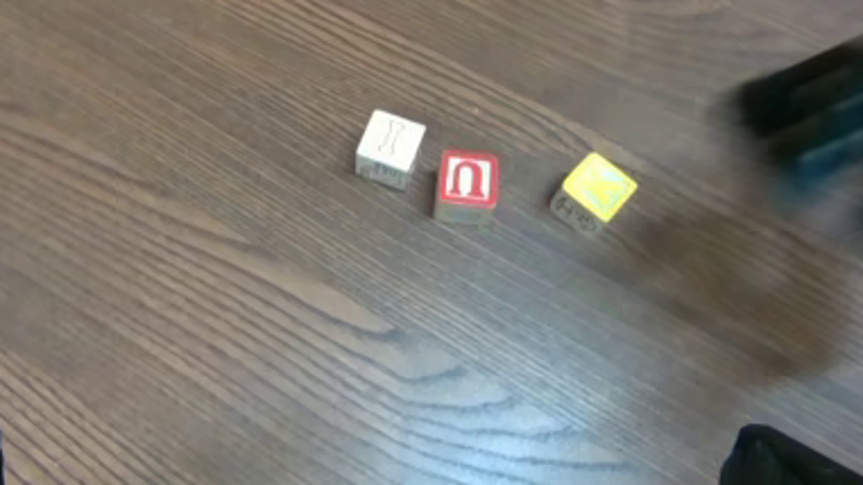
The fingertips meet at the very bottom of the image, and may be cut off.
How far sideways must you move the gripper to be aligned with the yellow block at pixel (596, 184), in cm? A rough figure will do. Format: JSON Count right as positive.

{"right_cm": 14}

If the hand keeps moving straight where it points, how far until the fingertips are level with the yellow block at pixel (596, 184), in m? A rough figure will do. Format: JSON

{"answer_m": 0.28}

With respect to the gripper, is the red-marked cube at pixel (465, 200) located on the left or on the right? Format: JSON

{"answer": "right"}

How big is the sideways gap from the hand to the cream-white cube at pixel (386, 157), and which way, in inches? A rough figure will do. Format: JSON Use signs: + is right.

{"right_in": 1}

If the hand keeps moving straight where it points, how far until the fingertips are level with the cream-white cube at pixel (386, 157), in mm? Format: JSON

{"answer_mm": 296}

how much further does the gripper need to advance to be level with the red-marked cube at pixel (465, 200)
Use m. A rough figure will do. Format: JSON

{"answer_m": 0.28}

